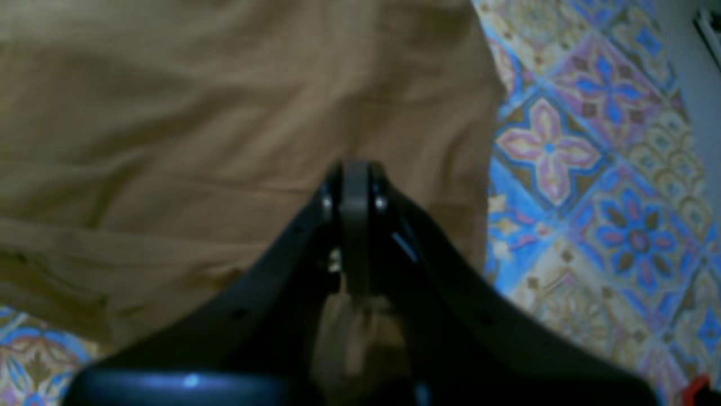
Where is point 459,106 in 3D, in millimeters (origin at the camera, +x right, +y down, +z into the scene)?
(72, -70, 222)

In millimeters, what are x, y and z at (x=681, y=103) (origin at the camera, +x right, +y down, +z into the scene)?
(277, -86, 261)

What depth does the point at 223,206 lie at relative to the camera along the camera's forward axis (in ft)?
0.605

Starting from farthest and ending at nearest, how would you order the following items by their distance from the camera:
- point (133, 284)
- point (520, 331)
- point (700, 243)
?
point (700, 243)
point (133, 284)
point (520, 331)

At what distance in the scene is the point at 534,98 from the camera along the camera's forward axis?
24.2 cm

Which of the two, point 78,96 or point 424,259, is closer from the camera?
point 424,259

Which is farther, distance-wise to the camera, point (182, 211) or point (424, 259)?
point (182, 211)

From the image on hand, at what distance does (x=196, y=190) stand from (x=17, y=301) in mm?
104

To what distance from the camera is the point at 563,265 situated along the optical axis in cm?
20.8

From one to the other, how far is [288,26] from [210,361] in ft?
0.782

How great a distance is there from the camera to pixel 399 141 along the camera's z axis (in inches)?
8.32

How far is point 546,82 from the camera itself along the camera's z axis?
0.814 feet

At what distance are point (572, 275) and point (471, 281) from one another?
187mm

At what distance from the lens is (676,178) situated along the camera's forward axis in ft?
0.784

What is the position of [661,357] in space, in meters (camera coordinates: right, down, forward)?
(0.197, 0.100, 0.198)

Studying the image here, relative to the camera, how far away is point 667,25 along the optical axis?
0.939 ft

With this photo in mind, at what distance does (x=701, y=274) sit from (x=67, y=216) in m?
0.416

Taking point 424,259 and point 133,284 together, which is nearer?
point 424,259

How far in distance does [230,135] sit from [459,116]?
15.7 centimetres

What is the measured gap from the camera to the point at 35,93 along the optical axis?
18.9 cm

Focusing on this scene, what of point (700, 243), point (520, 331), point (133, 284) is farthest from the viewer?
point (700, 243)

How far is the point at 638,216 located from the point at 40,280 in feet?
1.250

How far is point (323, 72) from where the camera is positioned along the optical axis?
21.5 centimetres
